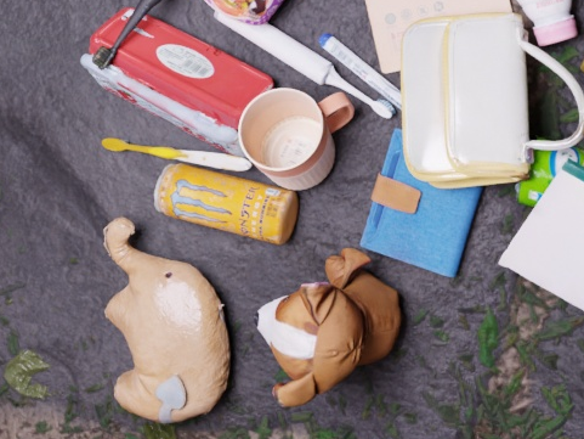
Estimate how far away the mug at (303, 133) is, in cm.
112.3
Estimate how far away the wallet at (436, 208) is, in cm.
113.4
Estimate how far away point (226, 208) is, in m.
1.153
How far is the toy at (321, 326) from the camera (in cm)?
108.5
